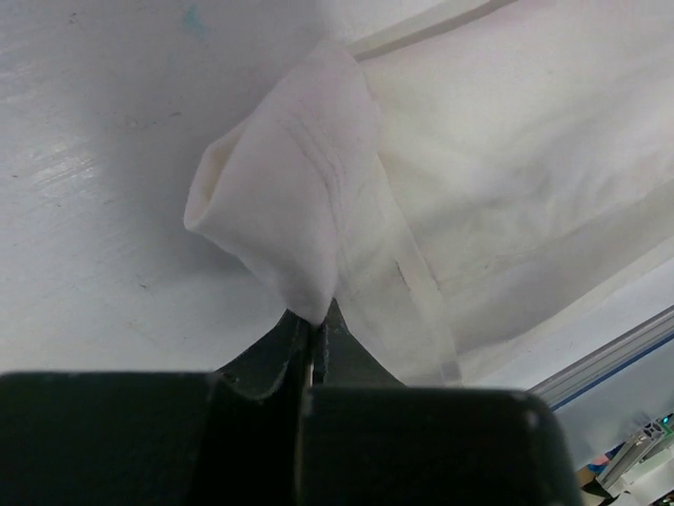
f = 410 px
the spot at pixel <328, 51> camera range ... 4.3 in
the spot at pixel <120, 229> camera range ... 4.7 in
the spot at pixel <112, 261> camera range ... 4.9 in
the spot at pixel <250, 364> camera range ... 3.3 in
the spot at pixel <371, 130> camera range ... 4.8 in
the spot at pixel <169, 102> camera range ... 4.1 in
